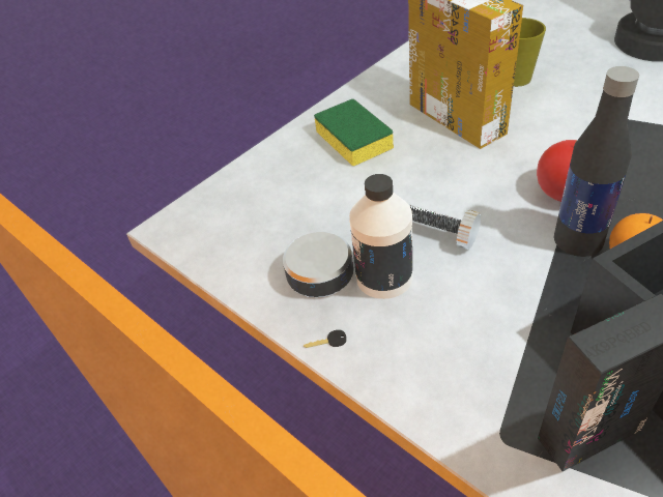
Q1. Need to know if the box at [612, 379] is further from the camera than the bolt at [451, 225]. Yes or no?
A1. No.

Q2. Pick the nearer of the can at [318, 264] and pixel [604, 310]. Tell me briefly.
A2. Pixel [604, 310], it seems.

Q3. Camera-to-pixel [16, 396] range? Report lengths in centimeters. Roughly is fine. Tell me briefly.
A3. 163cm from the camera.

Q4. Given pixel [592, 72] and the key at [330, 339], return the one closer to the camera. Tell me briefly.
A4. The closer one is the key at [330, 339].

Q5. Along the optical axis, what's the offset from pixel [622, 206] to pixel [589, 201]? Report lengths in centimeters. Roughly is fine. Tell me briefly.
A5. -11cm.

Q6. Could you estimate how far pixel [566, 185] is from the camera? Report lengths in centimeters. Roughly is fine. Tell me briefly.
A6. Approximately 69cm.

